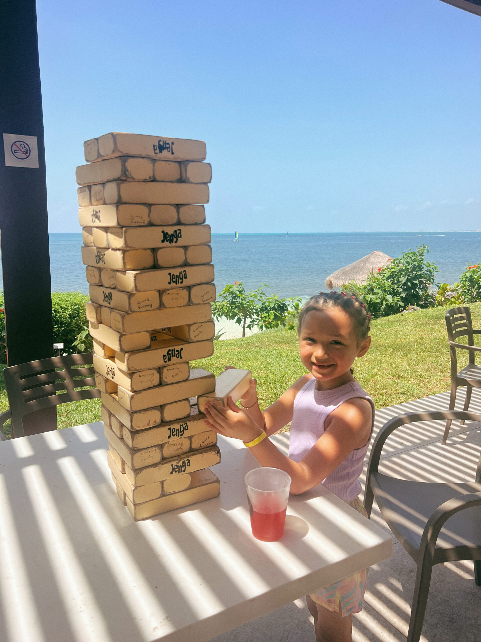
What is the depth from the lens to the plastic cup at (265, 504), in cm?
98.2
